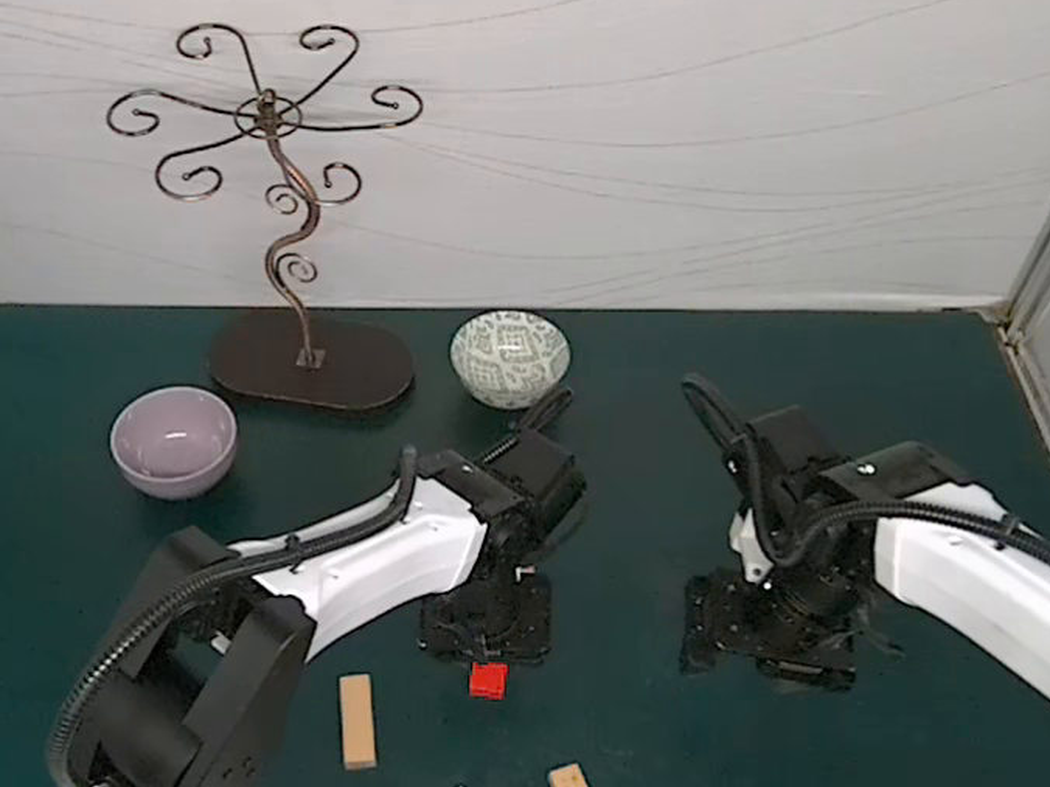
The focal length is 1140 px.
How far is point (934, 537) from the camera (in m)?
0.60
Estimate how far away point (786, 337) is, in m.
1.16
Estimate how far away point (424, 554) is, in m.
0.66
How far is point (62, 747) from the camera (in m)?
0.49
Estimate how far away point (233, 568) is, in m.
0.57
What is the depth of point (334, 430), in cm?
116.2
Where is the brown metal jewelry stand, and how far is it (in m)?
(354, 365), 1.179 m
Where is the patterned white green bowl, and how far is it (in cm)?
(507, 359), 118.9 cm
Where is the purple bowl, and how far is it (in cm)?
(174, 440), 109.1 cm
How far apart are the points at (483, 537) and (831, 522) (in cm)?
20.5
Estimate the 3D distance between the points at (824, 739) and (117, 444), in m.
0.67
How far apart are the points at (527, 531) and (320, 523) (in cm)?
16.9
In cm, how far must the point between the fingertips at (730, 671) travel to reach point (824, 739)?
11.0
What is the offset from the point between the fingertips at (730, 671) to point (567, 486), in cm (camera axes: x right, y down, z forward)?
-13.2, -14.6, -5.1
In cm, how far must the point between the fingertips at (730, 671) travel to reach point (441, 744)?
24.1
